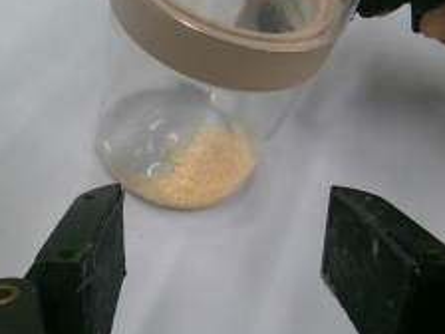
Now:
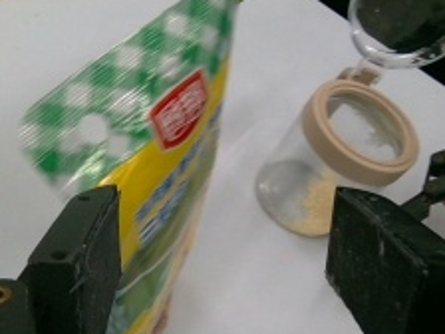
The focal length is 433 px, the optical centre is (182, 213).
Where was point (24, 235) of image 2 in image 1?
out of view
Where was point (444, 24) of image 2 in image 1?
out of view
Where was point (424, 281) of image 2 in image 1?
on the gripper
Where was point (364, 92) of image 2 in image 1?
out of view
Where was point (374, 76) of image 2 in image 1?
out of view
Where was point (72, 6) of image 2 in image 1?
out of view
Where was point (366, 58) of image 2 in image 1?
out of view
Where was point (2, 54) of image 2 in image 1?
out of view
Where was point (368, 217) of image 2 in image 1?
on the gripper
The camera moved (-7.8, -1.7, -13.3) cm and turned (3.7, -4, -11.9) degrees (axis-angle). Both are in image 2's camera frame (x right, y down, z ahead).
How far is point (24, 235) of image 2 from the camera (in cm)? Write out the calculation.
In image 1: out of view, so can't triangulate
Depth by eye: about 27.5 cm
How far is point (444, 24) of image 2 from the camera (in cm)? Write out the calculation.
In image 1: out of view, so can't triangulate
Depth by eye: about 28.1 cm
